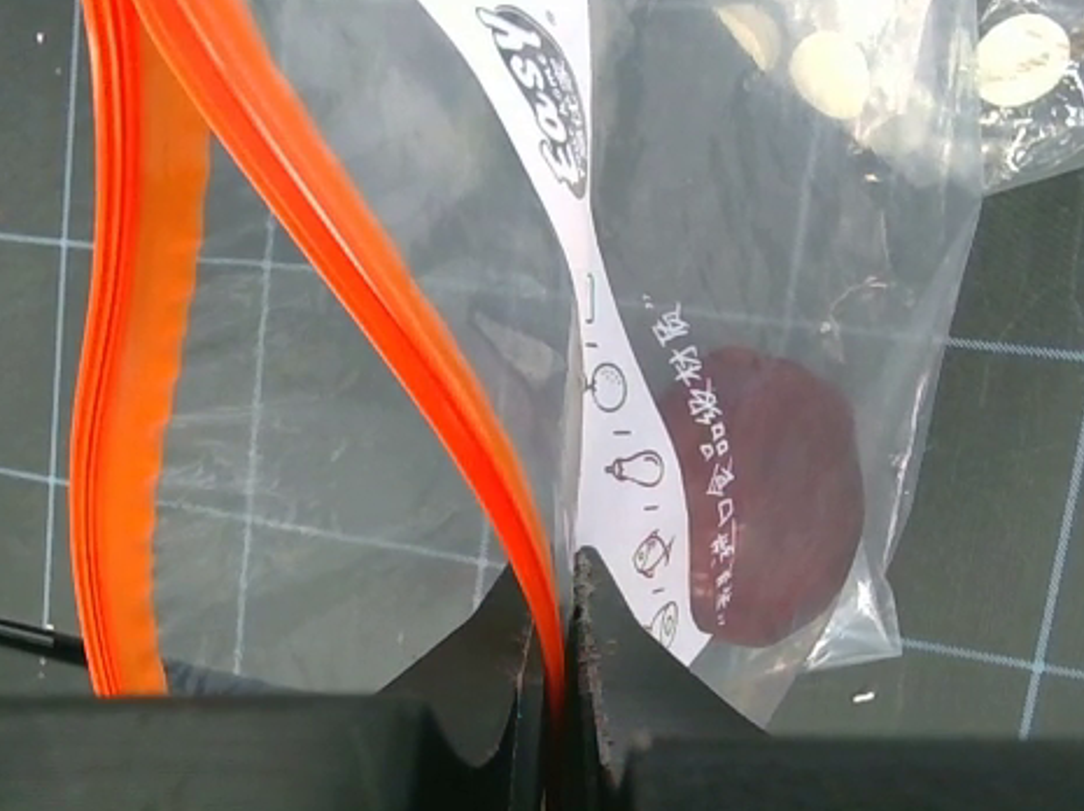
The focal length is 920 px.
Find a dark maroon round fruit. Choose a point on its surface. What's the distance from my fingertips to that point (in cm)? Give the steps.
Where the fingertips would meet: pixel (555, 561), depth ≈ 14.9 cm
Dark maroon round fruit: pixel (814, 527), depth ≈ 32.6 cm
Forward = object depth − fingertip depth = 32.6 − 14.9 = 17.7 cm
Right of the fingertips ≈ 8.9 cm
Down from the fingertips ≈ 0.9 cm
Total distance = √(forward² + right² + down²) = √(17.7² + 8.9² + 0.9²) = 19.8 cm
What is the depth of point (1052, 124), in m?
0.298
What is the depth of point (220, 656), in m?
0.406
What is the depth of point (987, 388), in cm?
31.4
